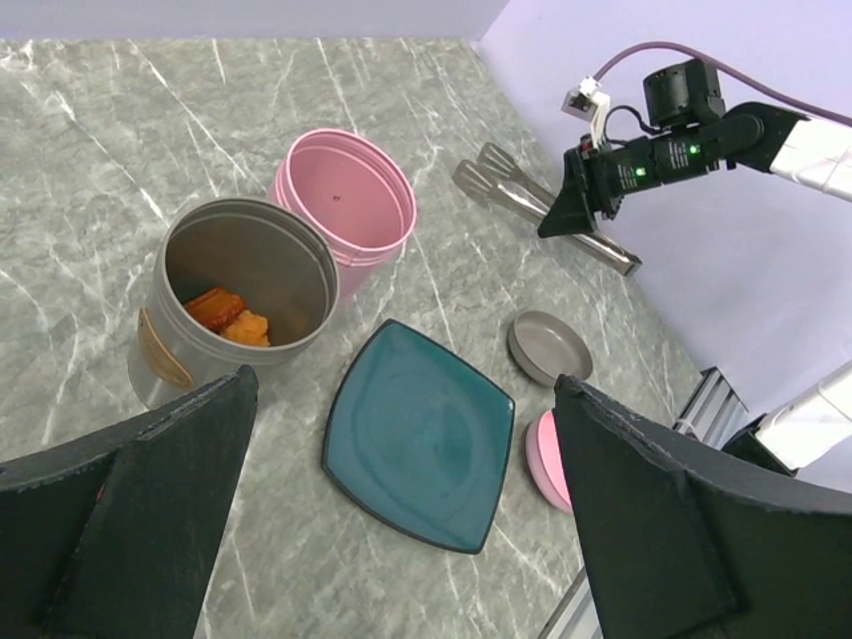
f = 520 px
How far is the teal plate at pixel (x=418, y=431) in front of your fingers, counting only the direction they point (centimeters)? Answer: about 15.1 cm
